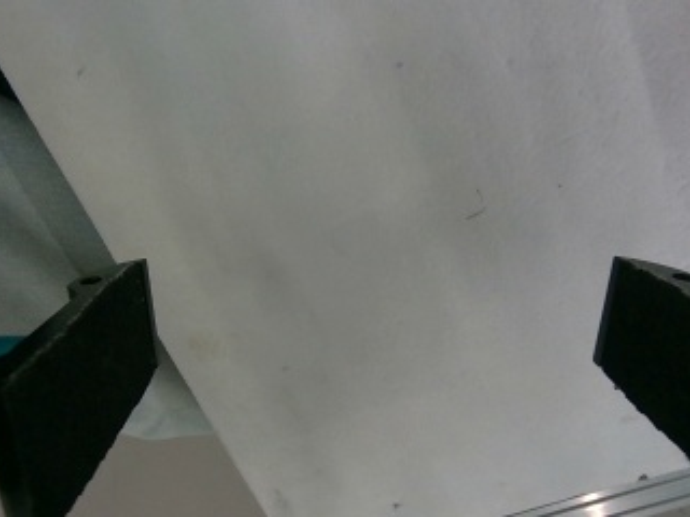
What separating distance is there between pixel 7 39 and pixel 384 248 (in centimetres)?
10.7

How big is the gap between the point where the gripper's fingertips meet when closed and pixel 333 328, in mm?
26

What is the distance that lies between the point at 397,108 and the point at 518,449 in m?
0.109

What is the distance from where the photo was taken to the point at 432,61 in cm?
11.4

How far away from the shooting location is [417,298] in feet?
0.432

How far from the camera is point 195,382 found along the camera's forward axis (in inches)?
5.43

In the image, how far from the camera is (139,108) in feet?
0.378

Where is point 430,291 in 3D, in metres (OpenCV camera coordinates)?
(0.023, 0.009, 0.131)

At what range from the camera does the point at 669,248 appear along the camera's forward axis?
0.423 ft

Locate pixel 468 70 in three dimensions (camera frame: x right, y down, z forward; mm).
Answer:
(30, -46, 115)

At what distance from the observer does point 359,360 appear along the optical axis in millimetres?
137

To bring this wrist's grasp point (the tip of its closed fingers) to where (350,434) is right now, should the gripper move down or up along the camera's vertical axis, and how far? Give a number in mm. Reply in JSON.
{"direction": "down", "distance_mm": 48}

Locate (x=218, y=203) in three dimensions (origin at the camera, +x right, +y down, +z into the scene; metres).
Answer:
(-0.033, -0.015, 0.123)

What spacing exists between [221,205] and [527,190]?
0.080m

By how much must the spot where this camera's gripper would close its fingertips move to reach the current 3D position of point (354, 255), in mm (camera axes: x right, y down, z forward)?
(-1, -7, 15)

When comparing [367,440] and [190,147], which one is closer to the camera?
[190,147]

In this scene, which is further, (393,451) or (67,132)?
(393,451)

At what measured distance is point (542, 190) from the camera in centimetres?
12.4

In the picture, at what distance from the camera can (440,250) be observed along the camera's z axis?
0.128m

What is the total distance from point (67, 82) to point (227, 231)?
54 mm

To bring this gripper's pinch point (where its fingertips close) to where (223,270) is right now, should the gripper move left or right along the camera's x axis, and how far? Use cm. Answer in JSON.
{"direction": "left", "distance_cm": 3.8}

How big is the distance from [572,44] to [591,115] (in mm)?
18

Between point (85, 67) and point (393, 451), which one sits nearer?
point (85, 67)

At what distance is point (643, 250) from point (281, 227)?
0.320 feet

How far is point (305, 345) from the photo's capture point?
0.444 ft
